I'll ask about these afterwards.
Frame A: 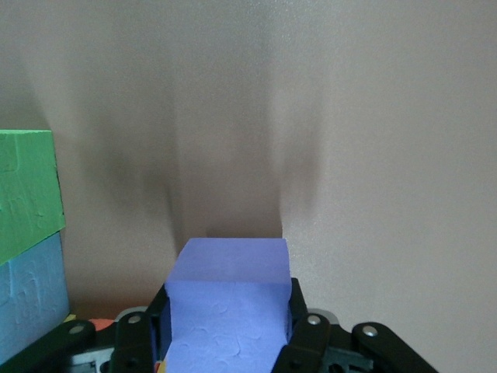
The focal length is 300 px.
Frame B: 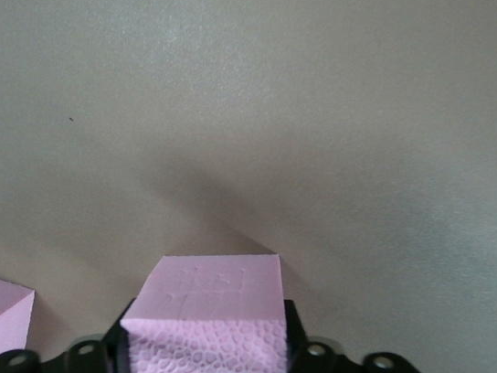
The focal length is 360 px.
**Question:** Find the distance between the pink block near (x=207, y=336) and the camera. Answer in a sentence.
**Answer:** The pink block near (x=207, y=336) lies at roughly 12.6 cm from the camera.

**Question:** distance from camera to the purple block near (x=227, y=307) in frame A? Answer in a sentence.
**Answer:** Along the camera's viewing axis, the purple block near (x=227, y=307) in frame A is 13.0 cm out.

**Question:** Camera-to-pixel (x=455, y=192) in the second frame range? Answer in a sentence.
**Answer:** The picture puts pixel (x=455, y=192) in the second frame at a depth of 16.9 cm.

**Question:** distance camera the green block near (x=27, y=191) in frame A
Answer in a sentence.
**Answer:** The z-distance from the camera to the green block near (x=27, y=191) in frame A is 16.0 cm.

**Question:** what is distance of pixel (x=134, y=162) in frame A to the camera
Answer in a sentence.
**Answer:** Pixel (x=134, y=162) in frame A lies at roughly 18.3 cm from the camera.

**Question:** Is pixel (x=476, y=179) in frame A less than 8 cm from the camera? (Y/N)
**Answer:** N.

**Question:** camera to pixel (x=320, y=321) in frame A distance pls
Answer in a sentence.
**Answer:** Along the camera's viewing axis, pixel (x=320, y=321) in frame A is 11.3 cm out.

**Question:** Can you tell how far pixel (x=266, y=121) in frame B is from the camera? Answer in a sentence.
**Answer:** The camera depth at pixel (x=266, y=121) in frame B is 16.8 cm.

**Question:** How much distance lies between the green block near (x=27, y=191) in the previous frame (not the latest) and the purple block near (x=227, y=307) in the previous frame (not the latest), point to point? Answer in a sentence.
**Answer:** distance from the green block near (x=27, y=191) in the previous frame (not the latest) to the purple block near (x=227, y=307) in the previous frame (not the latest) is roughly 12.5 cm

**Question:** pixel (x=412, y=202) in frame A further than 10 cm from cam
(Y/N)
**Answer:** Y.

